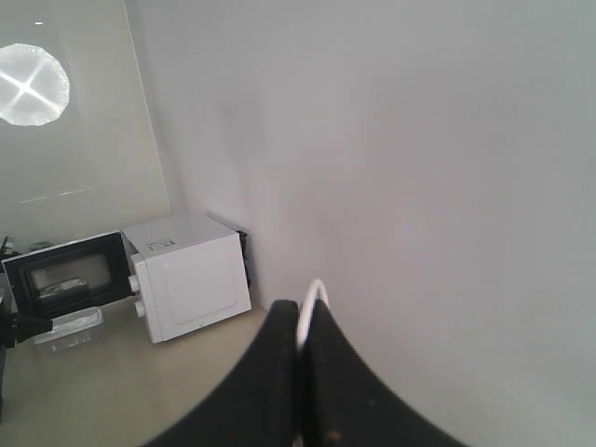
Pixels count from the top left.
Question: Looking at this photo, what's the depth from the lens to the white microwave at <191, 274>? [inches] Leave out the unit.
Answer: 52.0

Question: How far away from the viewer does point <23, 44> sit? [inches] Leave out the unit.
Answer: 73.1

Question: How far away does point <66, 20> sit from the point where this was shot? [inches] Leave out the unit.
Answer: 75.2

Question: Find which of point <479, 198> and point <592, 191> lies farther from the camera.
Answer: point <479, 198>

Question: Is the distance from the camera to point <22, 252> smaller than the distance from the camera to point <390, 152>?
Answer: no

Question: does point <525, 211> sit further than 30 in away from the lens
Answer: no

